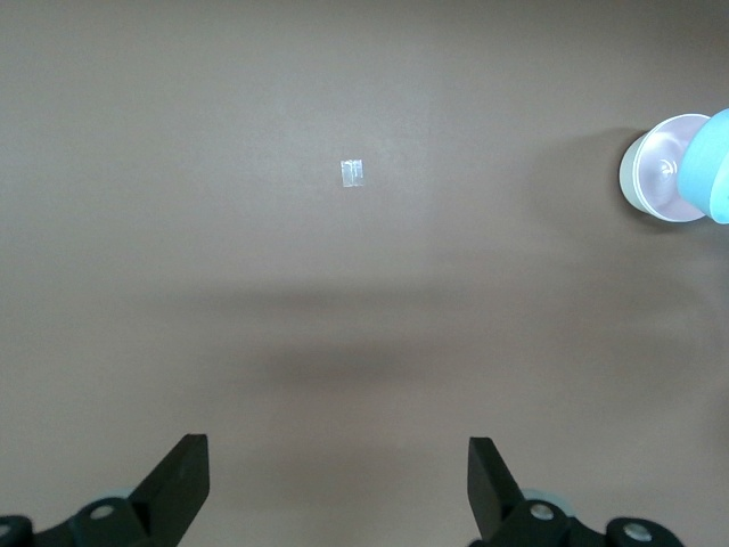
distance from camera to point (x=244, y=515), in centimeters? ~57.6 centimeters.
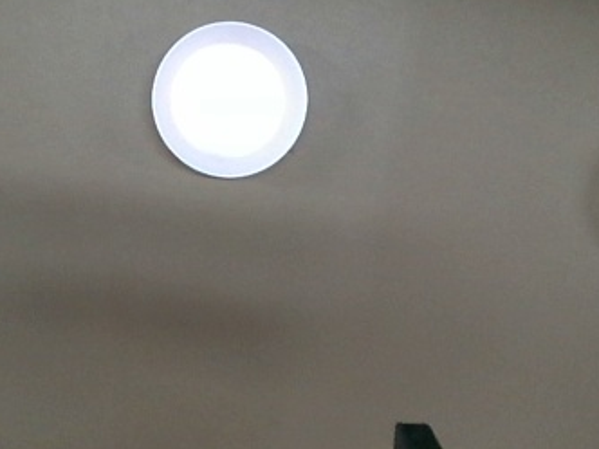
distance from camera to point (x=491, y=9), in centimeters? ~58.5 centimeters.
